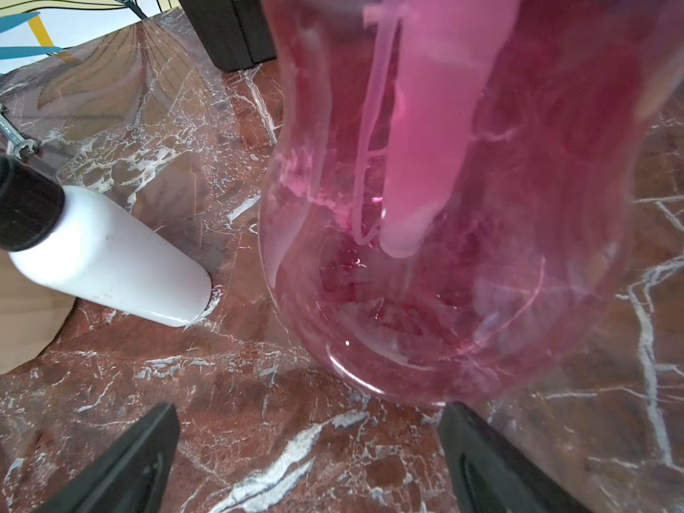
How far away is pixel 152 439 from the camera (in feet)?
0.250

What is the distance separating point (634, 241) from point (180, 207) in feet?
1.084

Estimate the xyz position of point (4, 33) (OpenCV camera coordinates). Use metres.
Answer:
(-0.488, -0.301, 0.353)

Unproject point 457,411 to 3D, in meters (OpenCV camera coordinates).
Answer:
(0.034, 0.044, 0.093)

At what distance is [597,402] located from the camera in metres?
0.172

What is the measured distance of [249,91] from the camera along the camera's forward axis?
0.290 m

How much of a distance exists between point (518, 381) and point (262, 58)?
34.2 cm

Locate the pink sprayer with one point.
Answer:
[460, 222]

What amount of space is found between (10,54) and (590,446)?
2.509ft

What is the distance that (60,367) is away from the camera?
0.200 m

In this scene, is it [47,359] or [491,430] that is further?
[47,359]

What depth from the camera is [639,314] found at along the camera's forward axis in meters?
0.187

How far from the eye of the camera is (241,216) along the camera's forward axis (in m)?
0.235

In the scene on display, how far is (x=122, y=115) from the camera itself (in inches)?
11.79

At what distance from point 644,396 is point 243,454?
0.726 feet

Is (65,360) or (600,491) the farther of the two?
(65,360)

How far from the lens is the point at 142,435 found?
0.237 feet
